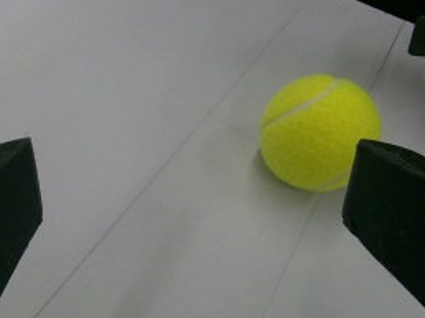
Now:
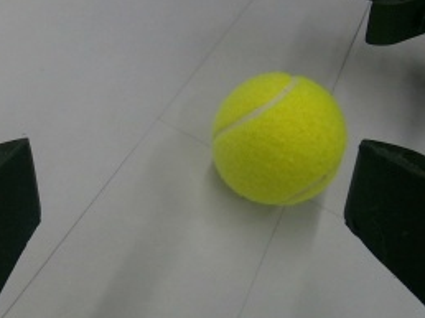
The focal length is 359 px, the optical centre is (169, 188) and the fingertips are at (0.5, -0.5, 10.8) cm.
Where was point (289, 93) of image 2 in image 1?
[332, 90]
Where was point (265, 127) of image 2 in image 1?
[311, 118]
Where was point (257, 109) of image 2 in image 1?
[304, 103]
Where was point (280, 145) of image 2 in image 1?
[324, 134]
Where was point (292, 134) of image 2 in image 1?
[334, 124]
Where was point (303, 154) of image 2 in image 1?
[343, 142]
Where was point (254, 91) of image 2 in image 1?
[302, 88]
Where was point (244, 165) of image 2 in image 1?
[290, 151]
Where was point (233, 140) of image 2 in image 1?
[281, 129]
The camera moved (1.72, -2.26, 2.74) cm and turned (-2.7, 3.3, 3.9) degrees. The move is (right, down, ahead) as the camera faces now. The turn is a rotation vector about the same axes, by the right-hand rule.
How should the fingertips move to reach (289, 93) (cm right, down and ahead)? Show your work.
In image 1: (332, 90)
Lens distortion: small
Without the rotation = (332, 90) rotated by (2.7, -3.3, -3.9) degrees = (302, 64)
Parallax in y = 64 - 93 = -29 px
Pixels from centre = 64 - 188 = -124 px
Depth = (focal length * move down - pixels from centre * move ahead) / parallax = (359 * (-2.26) - (-124) * 2.74) / (-29) = (-811.34 - (-339.76)) / (-29) = -471.58 / (-29) = 16.3 cm
Right of the camera = (x - centre x) * depth / focal length = (289 - 169) * 16.3 / 359 = 5.4 cm
Down from the camera = (y - centre y) * depth / focal length = (93 - 188) * 16.3 / 359 = -4.3 cm
From the fingertips = (right, down, depth) - fingertips = (5.4, -4.3, 16.3) - (0.5, -0.5, 10.8) = (4.9, -3.8, 5.5) cm
Between the fingers? no
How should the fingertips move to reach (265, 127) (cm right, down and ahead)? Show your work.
In image 1: (311, 118)
Lens distortion: small
Without the rotation = (311, 118) rotated by (2.7, -3.3, -3.9) degrees = (283, 93)
Parallax in y = 93 - 127 = -34 px
Pixels from centre = 93 - 188 = -95 px
Depth = (focal length * move down - pixels from centre * move ahead) / parallax = (359 * (-2.26) - (-95) * 2.74) / (-34) = (-811.34 - (-260.3)) / (-34) = -551.04 / (-34) = 16.2 cm
Right of the camera = (x - centre x) * depth / focal length = (265 - 169) * 16.2 / 359 = 4.3 cm
Down from the camera = (y - centre y) * depth / focal length = (127 - 188) * 16.2 / 359 = -2.8 cm
From the fingertips = (right, down, depth) - fingertips = (4.3, -2.8, 16.2) - (0.5, -0.5, 10.8) = (3.8, -2.3, 5.4) cm
Between the fingers? no
